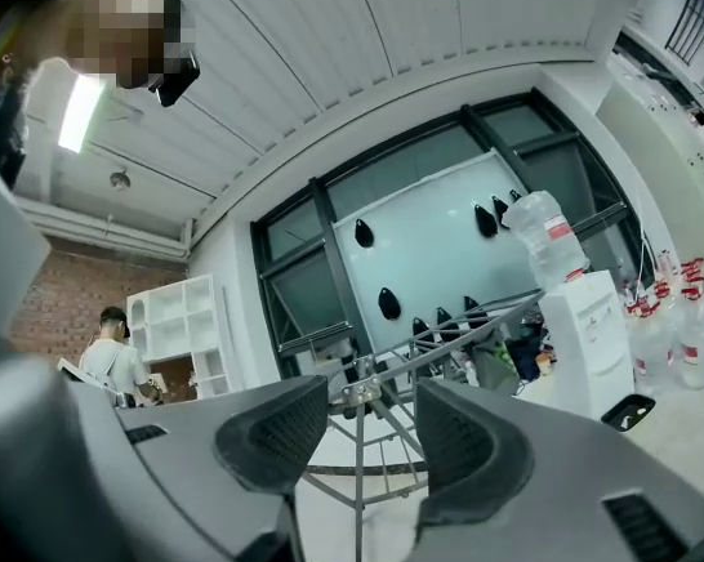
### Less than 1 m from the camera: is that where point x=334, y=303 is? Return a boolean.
false

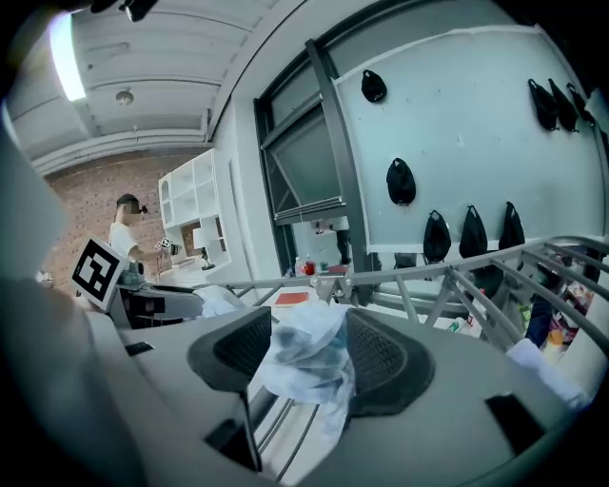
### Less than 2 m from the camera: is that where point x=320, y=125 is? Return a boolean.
true

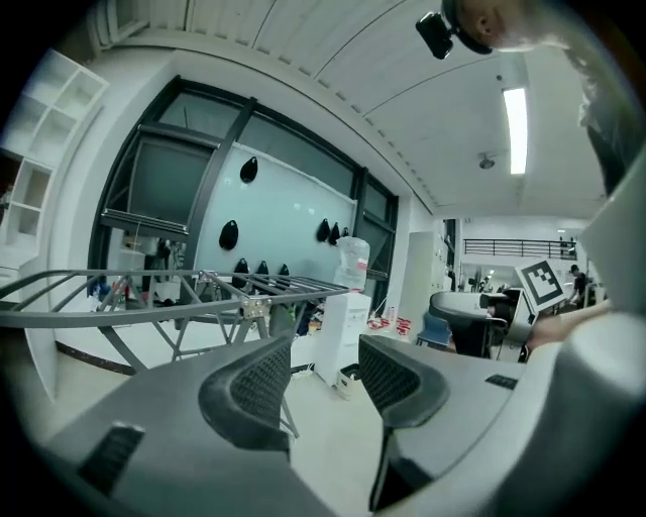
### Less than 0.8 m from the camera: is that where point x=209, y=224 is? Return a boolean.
false

